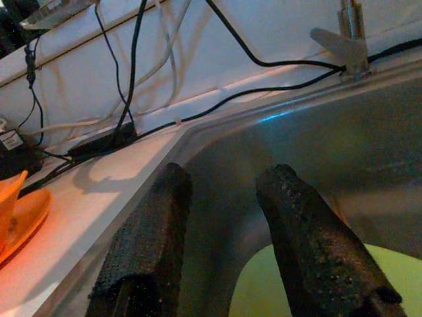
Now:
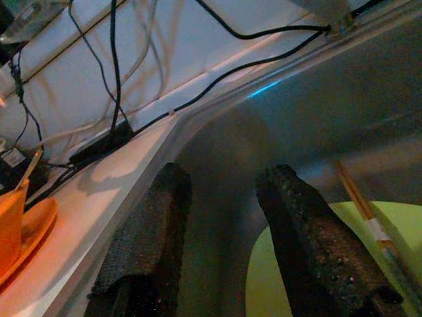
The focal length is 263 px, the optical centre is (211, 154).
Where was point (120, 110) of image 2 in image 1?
[128, 111]
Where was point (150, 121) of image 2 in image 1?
[155, 127]
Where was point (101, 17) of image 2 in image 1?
[126, 19]
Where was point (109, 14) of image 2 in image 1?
[134, 17]
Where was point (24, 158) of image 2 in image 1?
[21, 142]
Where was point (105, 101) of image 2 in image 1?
[115, 100]
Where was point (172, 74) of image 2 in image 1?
[185, 86]
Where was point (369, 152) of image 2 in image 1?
[366, 194]
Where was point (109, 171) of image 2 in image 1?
[109, 171]
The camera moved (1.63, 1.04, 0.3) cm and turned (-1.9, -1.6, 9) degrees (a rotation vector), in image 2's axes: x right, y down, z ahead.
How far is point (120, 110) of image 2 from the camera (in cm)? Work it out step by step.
Match in image 1: (128, 111)
Lens distortion: small
Corrected for the turn = (128, 111) rotated by (1.9, 1.6, -9) degrees = (129, 115)
Parallax in x = 129 - 120 = 9 px, too small to triangulate
Depth by eye ≈ 51.2 cm
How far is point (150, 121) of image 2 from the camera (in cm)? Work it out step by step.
Match in image 1: (155, 127)
Lens distortion: small
Corrected for the turn = (155, 127) rotated by (1.9, 1.6, -9) degrees = (158, 127)
Parallax in x = 158 - 150 = 8 px, too small to triangulate
Depth by eye ≈ 50.7 cm
